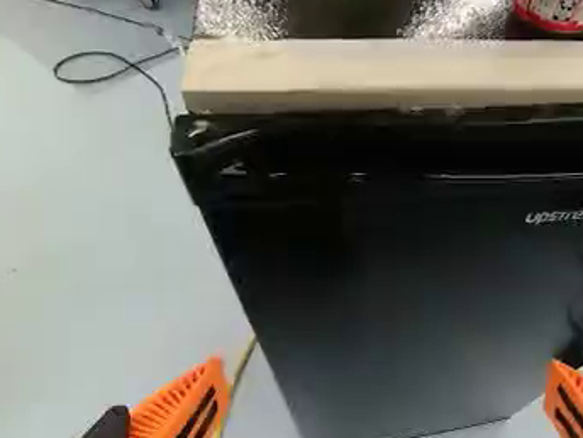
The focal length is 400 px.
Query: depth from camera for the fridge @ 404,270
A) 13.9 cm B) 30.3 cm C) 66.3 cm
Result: B) 30.3 cm
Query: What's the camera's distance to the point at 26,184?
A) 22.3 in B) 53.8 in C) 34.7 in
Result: B) 53.8 in
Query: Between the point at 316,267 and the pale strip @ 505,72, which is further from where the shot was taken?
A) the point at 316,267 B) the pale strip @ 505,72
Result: A) the point at 316,267
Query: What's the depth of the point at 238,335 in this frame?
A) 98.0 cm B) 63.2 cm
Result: A) 98.0 cm
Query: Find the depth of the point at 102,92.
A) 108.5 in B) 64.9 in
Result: B) 64.9 in
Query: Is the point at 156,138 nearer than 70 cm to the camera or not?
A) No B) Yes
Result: A) No
